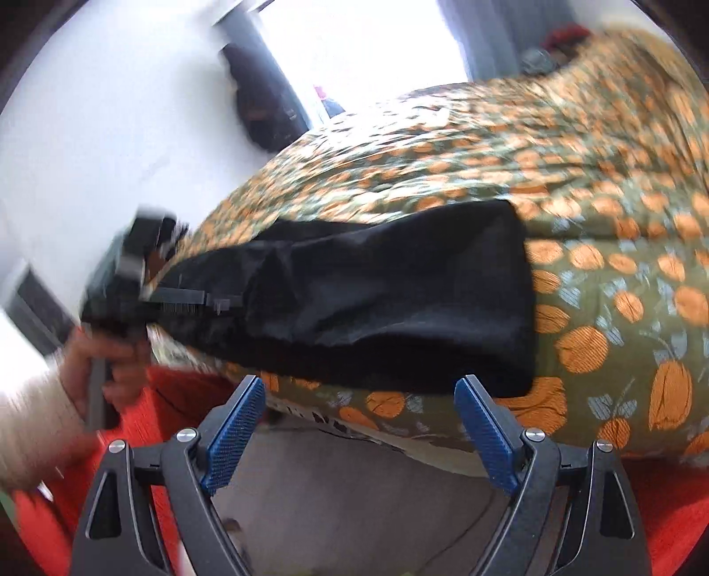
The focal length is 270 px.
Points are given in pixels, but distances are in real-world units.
The distance separating pixel (457, 103) and pixel (393, 357) is roughly 95.2 centimetres.
By my estimate, pixel (572, 253) is 15.9 centimetres from the camera.
The estimated depth of pixel (198, 205) from the camera is 201.2 centimetres.
Pixel (393, 357) has a depth from the camera of 16.4 centimetres.
The offset in depth of pixel (319, 216) relative to pixel (379, 207) is 7.1 centimetres.
Between pixel (240, 213) and pixel (572, 253), the distance is 72.2 centimetres.
